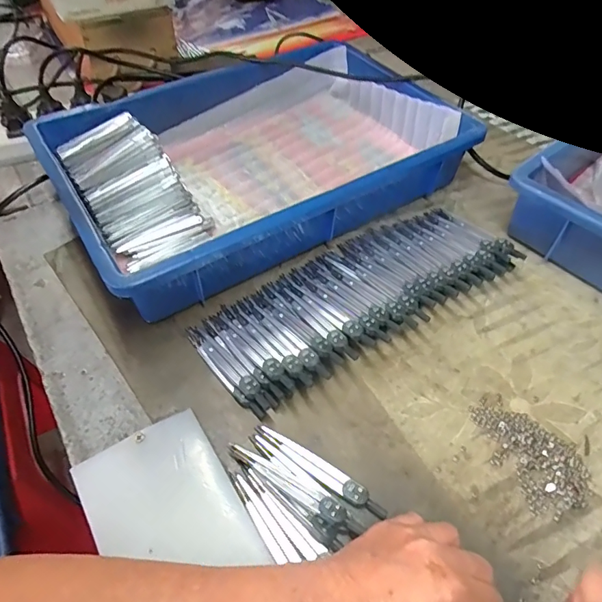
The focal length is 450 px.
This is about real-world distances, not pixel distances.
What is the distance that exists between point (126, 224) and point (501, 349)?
1.226 ft

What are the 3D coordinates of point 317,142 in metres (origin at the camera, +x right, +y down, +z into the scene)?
(0.021, -0.200, 0.575)

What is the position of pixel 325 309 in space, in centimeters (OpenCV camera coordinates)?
(2.2, 0.8, 40.9)

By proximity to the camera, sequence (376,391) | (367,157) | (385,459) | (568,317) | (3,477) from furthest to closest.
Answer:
(367,157) > (3,477) > (568,317) > (376,391) > (385,459)

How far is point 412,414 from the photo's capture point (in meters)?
0.370

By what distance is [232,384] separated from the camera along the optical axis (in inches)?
14.68

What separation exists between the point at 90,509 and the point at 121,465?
1.30 inches

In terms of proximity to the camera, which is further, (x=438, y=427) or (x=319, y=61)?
(x=319, y=61)

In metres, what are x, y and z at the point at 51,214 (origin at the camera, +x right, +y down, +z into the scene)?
(-0.270, -0.094, 0.492)

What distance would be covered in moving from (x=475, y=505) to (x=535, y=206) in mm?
280

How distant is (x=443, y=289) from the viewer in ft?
1.372

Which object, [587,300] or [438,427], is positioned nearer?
[438,427]

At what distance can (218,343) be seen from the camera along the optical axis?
400 millimetres

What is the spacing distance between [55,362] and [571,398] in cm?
43.8

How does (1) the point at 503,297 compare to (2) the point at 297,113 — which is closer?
(1) the point at 503,297

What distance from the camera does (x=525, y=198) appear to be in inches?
17.50

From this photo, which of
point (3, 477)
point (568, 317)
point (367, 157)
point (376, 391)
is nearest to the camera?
point (376, 391)

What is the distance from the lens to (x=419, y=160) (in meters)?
0.456

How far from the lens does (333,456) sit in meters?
0.342

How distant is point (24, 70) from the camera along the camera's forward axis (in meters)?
0.670

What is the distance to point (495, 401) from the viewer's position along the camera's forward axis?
1.241ft

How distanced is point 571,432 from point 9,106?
0.644 meters

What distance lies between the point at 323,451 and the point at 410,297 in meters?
0.155
